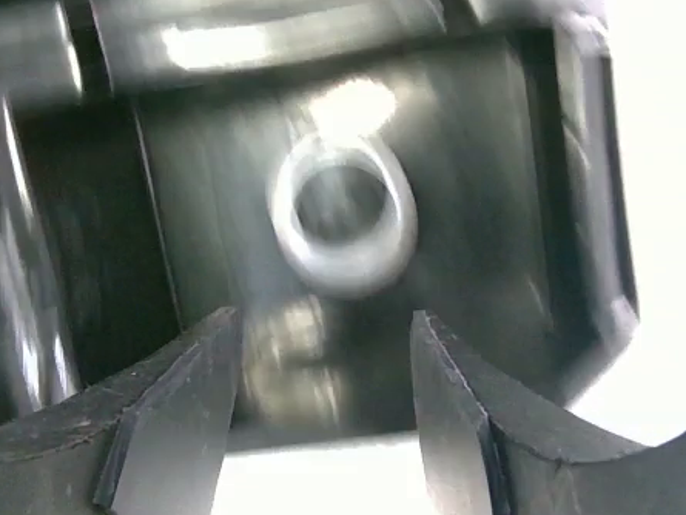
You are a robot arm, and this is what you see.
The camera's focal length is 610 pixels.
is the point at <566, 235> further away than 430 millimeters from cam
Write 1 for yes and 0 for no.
0
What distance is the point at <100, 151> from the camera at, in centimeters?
20.4
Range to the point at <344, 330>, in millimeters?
241
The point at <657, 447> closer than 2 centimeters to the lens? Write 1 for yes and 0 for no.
0
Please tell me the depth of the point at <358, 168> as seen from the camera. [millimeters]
229
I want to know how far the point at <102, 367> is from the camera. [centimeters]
18.5
